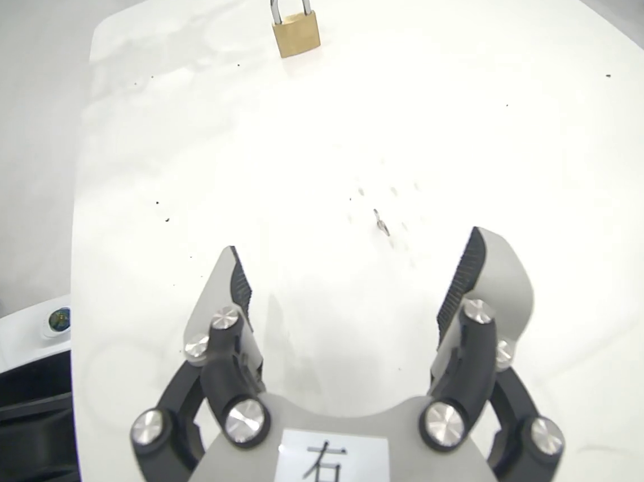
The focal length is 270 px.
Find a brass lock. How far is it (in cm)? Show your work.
Pixel: (294, 28)
Opposite edges: (274, 22), (314, 10)
Apparent size = √((314 - 274)² + (22 - 10)²) = 42 px
Actual size ≈ 4.1 cm
Distance = focal length · actual size / apparent size = 270 · 4.1 / 42 = 26.4 cm
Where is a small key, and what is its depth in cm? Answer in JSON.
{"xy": [381, 224], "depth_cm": 19.5}
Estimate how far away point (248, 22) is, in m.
0.32
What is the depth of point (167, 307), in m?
0.19
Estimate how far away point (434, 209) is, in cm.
19.5
